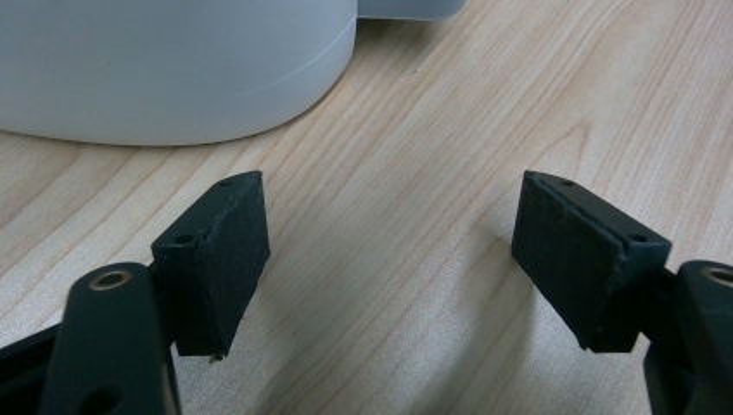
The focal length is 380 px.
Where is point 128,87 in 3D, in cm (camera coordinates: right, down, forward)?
(-6.0, -3.0, 9.3)

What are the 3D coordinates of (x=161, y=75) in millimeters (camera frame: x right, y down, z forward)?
(-50, -32, 91)

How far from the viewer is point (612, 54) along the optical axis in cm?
13.8

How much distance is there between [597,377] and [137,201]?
13.3cm

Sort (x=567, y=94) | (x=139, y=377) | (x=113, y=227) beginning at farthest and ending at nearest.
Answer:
(x=567, y=94), (x=113, y=227), (x=139, y=377)

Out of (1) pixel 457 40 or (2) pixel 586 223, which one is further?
(1) pixel 457 40

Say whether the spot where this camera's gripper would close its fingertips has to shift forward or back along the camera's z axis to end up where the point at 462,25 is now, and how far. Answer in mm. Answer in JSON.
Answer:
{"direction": "forward", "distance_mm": 32}

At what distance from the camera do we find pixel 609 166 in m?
0.117

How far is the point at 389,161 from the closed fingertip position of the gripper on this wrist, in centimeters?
1.7

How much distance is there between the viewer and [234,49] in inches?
3.49

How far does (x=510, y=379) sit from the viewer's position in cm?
9.1

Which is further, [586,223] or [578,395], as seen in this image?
[578,395]

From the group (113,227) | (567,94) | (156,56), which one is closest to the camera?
(156,56)

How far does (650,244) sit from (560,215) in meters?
0.017

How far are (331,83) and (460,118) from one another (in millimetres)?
44

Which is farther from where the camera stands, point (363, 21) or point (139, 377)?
point (363, 21)

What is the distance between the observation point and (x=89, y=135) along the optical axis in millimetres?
110

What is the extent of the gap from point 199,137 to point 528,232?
9.5 cm

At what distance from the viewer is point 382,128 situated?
12.2 cm

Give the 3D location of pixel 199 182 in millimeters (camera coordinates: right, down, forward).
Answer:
(-50, -8, 113)

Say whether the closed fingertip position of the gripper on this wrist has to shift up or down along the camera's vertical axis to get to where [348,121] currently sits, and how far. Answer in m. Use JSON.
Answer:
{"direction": "up", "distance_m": 0.030}

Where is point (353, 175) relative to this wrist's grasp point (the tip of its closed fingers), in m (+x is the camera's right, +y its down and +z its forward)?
(-0.014, -0.012, 0.003)

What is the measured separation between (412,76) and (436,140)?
28 mm

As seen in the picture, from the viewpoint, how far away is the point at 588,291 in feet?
0.219

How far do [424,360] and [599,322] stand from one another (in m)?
0.042

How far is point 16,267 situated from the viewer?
0.101 metres

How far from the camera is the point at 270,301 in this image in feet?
0.321
